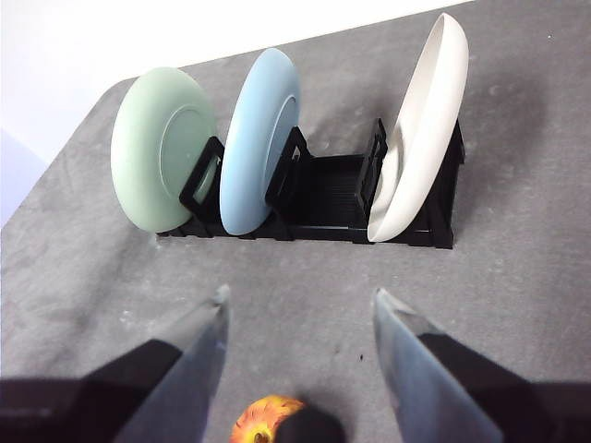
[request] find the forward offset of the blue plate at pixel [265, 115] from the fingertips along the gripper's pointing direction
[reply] 25.8 cm.
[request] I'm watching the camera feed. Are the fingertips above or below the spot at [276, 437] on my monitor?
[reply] Above.
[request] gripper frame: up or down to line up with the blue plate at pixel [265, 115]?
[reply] Up.
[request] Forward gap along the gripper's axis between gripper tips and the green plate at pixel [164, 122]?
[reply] 34.7 cm.
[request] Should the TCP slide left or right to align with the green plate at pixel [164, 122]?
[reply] Left.
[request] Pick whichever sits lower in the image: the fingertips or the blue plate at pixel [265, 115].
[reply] The fingertips.
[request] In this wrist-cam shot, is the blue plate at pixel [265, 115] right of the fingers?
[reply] No.
